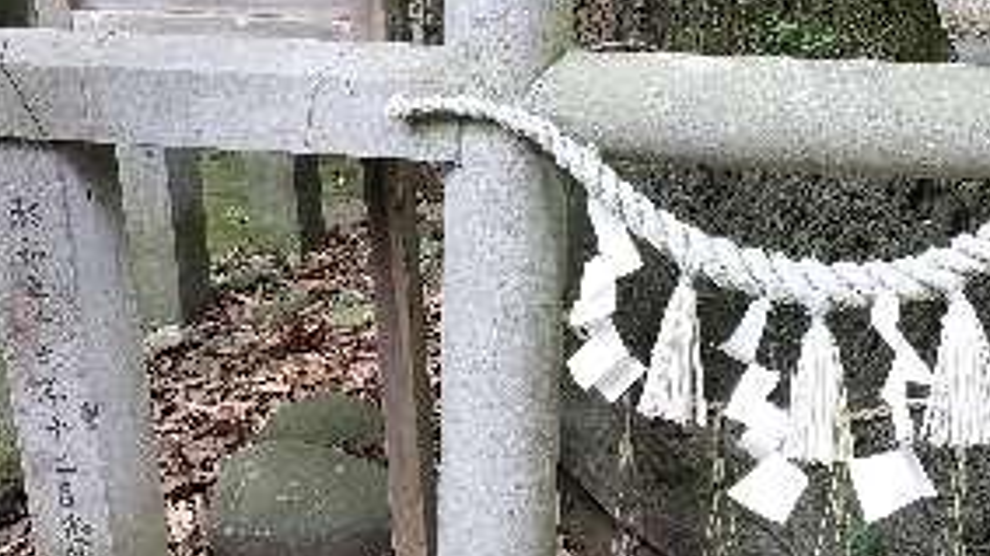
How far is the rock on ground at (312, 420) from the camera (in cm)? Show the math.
Edges: (261, 426), (383, 446)
Real size ≈ 35.2 cm
Size in pixels = √((383 - 261)² + (446 - 426)²) = 124 px
Focal length ≈ 1650 px
Depth = focal length × real size / size in pixels = 1650 × 35.2 / 124 = 468.4 cm
